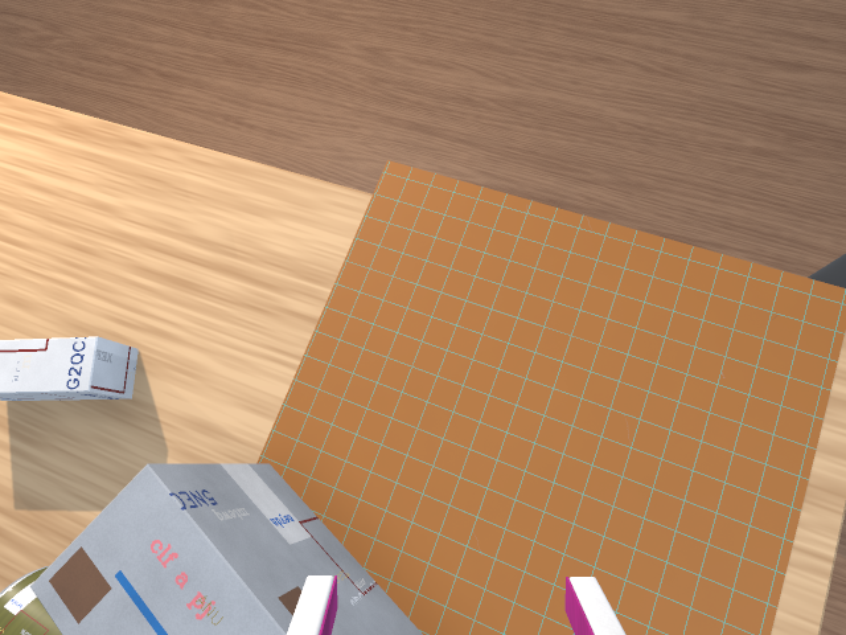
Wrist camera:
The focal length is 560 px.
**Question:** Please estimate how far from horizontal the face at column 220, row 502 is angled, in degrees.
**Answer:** 90

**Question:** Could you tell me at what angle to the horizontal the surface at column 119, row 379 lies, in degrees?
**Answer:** 90

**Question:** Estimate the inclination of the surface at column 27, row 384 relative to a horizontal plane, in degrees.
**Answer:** 1

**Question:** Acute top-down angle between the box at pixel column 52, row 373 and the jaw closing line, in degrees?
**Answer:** 0

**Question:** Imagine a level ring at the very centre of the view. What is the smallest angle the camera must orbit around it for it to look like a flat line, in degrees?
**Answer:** 73

